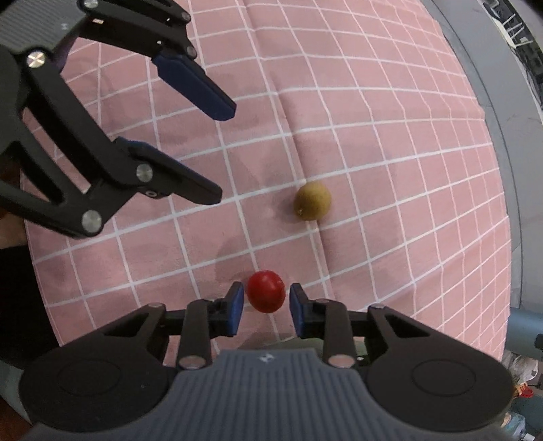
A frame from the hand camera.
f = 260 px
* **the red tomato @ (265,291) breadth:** 2.6 centimeters
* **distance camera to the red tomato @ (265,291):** 15.8 centimeters
